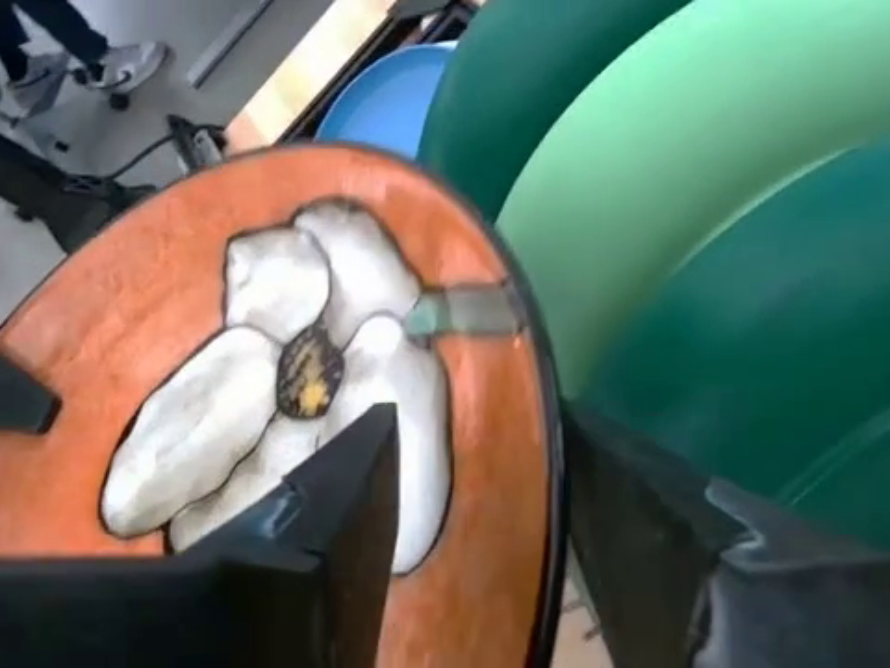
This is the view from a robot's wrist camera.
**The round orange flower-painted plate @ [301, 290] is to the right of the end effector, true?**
no

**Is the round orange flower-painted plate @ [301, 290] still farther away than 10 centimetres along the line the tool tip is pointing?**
no

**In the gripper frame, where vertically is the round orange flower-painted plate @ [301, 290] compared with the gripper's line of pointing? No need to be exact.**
1 centimetre up relative to the gripper axis.

